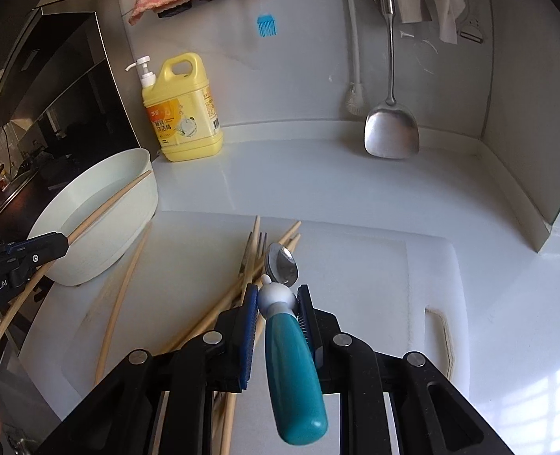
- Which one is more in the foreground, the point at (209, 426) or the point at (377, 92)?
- I'd say the point at (209, 426).
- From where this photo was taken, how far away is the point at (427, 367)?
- The depth is 5.7 cm.
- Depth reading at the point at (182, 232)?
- 28.7 cm from the camera.
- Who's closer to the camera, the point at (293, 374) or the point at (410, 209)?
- The point at (293, 374) is closest.
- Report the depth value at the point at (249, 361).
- Around 7.4 cm.
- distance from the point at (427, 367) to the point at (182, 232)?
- Estimated: 28.8 cm.
